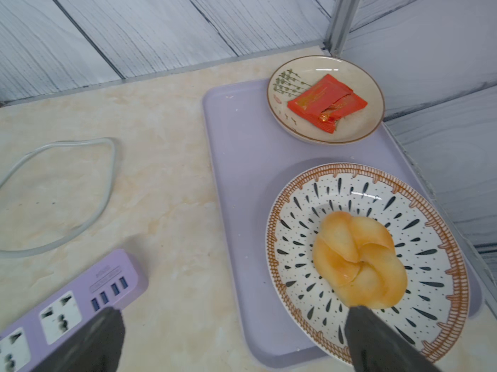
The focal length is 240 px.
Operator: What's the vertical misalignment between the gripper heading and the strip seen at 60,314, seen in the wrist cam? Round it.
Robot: The strip seen at 60,314 is 0.13 m down.
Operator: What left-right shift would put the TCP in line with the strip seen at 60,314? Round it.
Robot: Approximately 0.17 m left.
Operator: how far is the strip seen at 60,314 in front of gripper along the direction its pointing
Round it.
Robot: I'd say 0.08 m.
